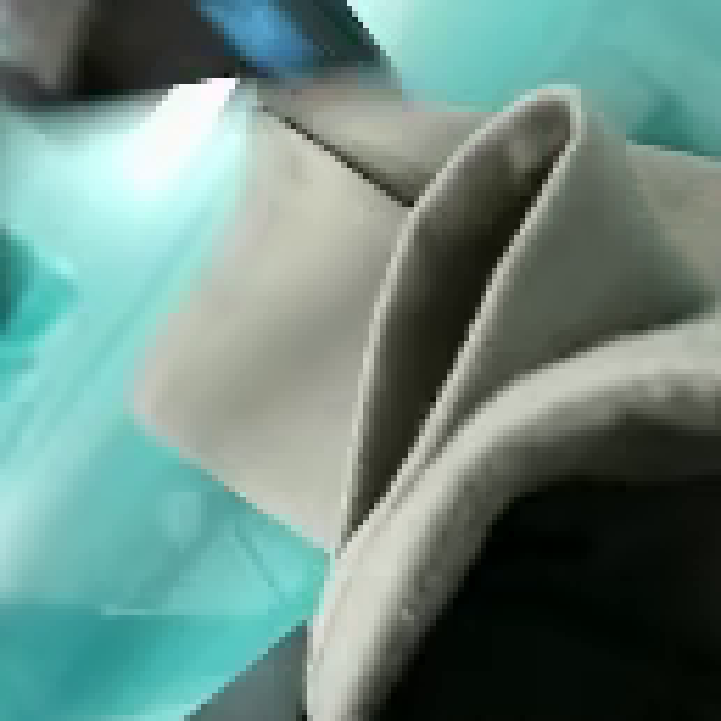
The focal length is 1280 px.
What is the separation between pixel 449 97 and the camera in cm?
47.7

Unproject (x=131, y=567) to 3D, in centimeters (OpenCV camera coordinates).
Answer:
(-9.8, 8.8, 53.8)

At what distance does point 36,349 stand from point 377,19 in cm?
22.2

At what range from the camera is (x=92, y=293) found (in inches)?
22.79

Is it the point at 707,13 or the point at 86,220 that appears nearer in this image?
the point at 707,13

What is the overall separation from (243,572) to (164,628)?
49 millimetres

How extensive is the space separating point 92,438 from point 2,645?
0.363ft

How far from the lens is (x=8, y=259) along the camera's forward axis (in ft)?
2.044

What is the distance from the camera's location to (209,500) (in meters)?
0.516

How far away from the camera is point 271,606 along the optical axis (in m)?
0.487

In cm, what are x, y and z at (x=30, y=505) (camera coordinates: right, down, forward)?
(-15.3, 6.7, 58.4)

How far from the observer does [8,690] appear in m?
0.574

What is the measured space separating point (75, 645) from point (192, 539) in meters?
0.085

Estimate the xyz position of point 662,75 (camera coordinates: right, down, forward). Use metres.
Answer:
(0.096, -0.091, 0.429)

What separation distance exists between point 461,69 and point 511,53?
0.020 metres

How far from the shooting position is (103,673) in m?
0.539

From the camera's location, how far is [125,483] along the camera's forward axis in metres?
0.547

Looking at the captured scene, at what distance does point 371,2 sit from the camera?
50.9 cm

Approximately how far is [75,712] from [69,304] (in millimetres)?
185
